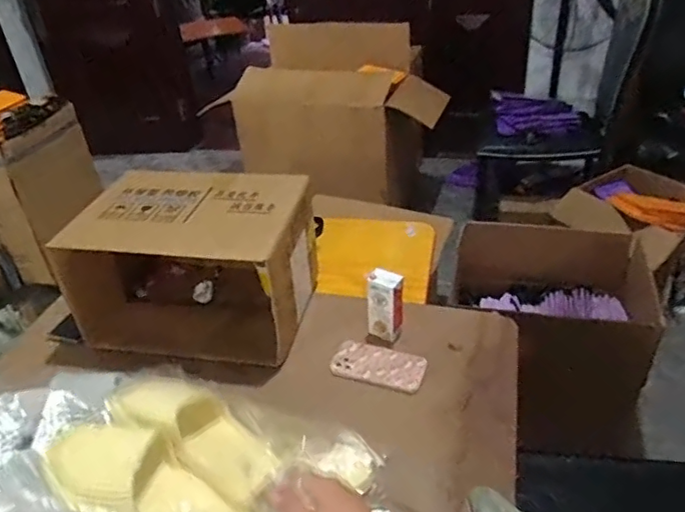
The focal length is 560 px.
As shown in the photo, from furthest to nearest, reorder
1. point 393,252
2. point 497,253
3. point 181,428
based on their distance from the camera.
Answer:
point 497,253, point 393,252, point 181,428

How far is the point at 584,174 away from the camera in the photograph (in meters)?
2.121

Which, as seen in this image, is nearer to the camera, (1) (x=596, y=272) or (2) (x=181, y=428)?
(2) (x=181, y=428)

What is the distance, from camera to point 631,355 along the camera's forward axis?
1.141 metres

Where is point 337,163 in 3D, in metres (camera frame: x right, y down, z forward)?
(-0.016, -0.321, 1.955)

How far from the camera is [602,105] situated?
6.162ft

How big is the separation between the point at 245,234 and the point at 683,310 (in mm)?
1460

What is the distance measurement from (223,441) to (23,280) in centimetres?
165.9

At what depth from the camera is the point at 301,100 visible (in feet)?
6.761

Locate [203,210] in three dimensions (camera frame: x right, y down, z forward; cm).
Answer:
(-25.5, -8.4, 103.8)

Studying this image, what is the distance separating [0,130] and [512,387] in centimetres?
167.9

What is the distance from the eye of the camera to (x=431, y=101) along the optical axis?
6.754ft

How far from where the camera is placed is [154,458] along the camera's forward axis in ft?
2.053

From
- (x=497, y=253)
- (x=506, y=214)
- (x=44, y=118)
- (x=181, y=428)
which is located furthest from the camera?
(x=506, y=214)

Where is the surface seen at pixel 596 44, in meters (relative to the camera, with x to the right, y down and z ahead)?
(0.871, -0.726, 1.935)

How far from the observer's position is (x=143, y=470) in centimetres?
60.8

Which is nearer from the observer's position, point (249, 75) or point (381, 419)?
point (381, 419)

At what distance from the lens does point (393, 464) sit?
82.7 cm

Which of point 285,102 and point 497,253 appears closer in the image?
point 497,253

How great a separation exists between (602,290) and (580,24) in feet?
3.347

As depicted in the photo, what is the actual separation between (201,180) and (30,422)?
0.512 m

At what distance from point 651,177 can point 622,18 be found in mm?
568

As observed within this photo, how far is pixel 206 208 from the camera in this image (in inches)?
40.90
